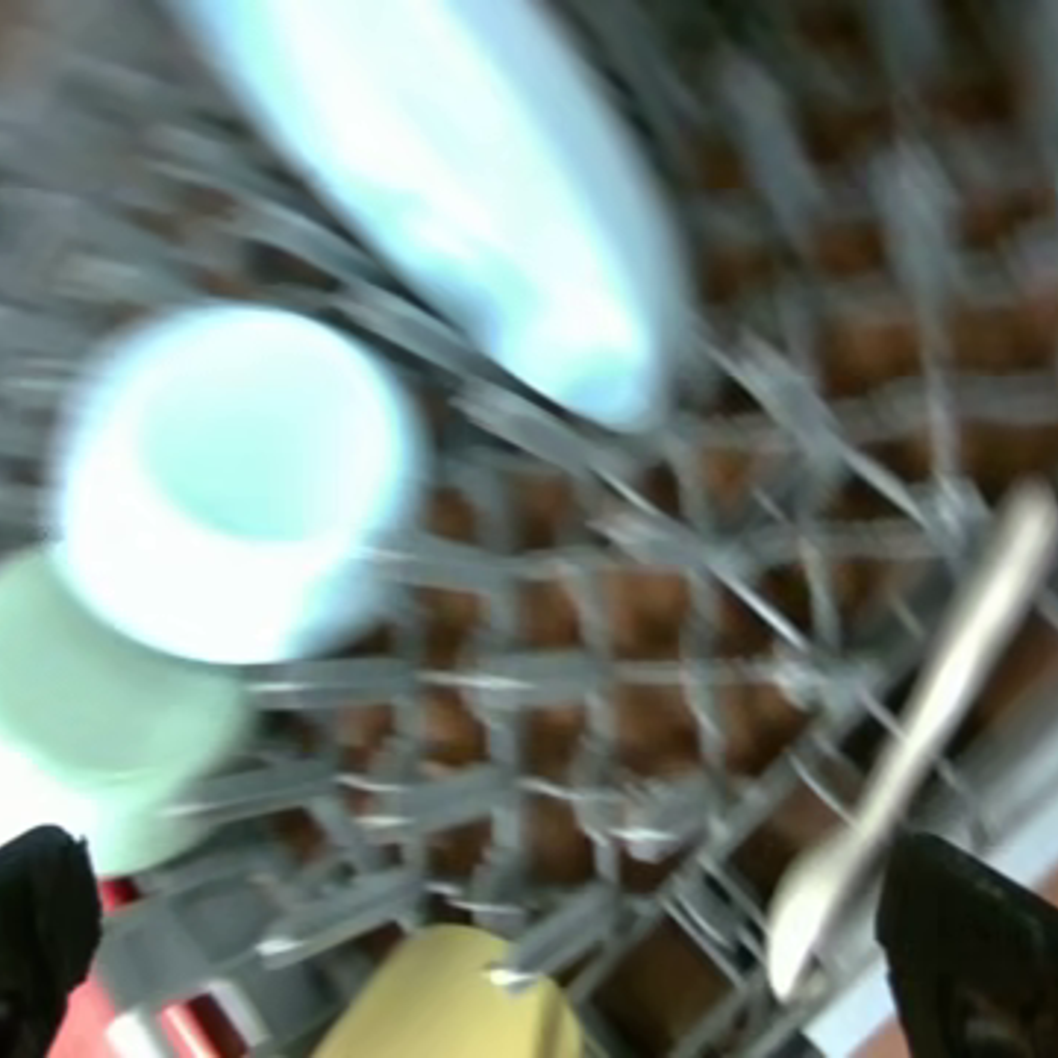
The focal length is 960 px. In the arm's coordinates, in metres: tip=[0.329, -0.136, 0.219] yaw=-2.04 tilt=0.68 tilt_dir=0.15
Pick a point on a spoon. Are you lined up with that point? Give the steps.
Spoon: pixel (827, 871)
Going straight down, the gripper lands at: (791, 714)
Error right in the image: about 0.012 m
Error up in the image: about -0.041 m
Image right, in the arm's axes = (cos(yaw), sin(yaw)) = (cos(-2.04), sin(-2.04)) = (-0.452, -0.892)
Image up, in the arm's axes = (-sin(yaw), cos(yaw)) = (0.892, -0.452)
Move = error right * image right + error up * image up = 0.012 * (-0.452, -0.892) + (-0.041) * (0.892, -0.452) = (-0.042, 0.008) m
New position = tip + move = (0.329, -0.136) + (-0.042, 0.008) = (0.287, -0.128) m
Length of the move = sqrt((-0.042)^2 + 0.008^2) = 0.043 m
Lined up (within 0.02 m)? 0.043 >= 0.02, so no
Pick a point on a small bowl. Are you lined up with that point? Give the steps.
Small bowl: pixel (239, 468)
Going straight down, the gripper lands at: (791, 714)
Error right in the image: about -0.140 m
Error up in the image: about 0.071 m
Image right, in the arm's axes = (cos(yaw), sin(yaw)) = (cos(-2.04), sin(-2.04)) = (-0.452, -0.892)
Image up, in the arm's axes = (-sin(yaw), cos(yaw)) = (0.892, -0.452)
Move = error right * image right + error up * image up = -0.140 * (-0.452, -0.892) + 0.071 * (0.892, -0.452) = (0.127, 0.093) m
New position = tip + move = (0.329, -0.136) + (0.127, 0.093) = (0.456, -0.043) m
Length of the move = sqrt(0.127^2 + 0.093^2) = 0.157 m
Lined up (within 0.02 m)? 0.157 >= 0.02, so no
